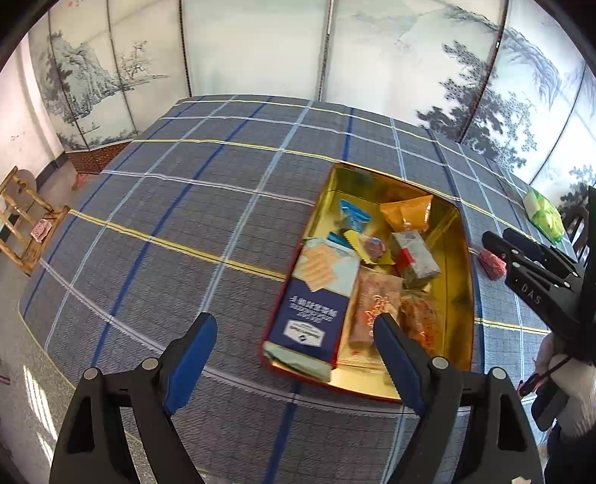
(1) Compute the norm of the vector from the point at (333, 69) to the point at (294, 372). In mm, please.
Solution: approx. 759 mm
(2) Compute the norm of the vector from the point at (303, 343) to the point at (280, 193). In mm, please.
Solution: approx. 197 mm
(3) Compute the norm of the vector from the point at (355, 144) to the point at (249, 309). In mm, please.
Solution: approx. 339 mm
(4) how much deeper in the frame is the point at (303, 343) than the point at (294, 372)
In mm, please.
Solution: approx. 27 mm
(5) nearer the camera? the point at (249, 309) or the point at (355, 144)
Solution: the point at (249, 309)
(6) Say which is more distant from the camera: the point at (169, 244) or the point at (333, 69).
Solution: the point at (333, 69)
